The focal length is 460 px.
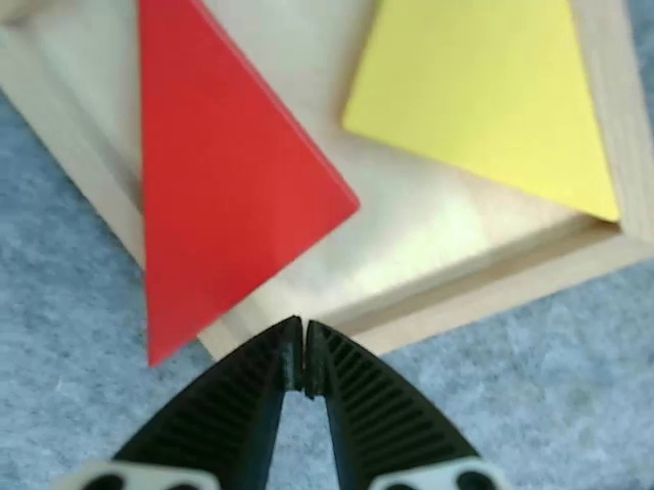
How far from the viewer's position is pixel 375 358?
105 mm

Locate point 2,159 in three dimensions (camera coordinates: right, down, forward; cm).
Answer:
(-8.5, -2.2, 11.6)

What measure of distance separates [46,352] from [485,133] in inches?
5.65

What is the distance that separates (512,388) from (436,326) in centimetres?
3.7

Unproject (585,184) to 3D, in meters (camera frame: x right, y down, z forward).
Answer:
(0.058, -0.014, 0.109)

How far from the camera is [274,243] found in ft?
0.385

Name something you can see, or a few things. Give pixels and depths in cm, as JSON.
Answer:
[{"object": "wooden tray", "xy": [491, 279], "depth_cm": 12.5}]

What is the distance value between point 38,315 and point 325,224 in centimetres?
9.3

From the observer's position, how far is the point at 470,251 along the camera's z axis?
122 millimetres

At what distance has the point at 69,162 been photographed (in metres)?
0.115

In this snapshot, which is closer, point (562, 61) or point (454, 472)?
point (454, 472)

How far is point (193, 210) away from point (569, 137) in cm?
9.0

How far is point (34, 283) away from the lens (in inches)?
5.22

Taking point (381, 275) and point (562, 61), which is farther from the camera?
point (381, 275)

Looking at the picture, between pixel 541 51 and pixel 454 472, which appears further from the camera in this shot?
pixel 541 51

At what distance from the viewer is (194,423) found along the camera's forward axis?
0.279ft

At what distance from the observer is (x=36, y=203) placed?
121 mm

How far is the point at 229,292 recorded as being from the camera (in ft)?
0.405
